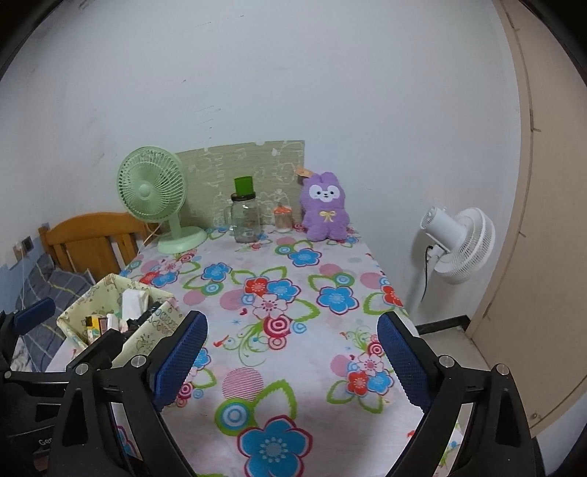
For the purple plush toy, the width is 125 mm.
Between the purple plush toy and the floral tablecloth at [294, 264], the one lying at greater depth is the purple plush toy.
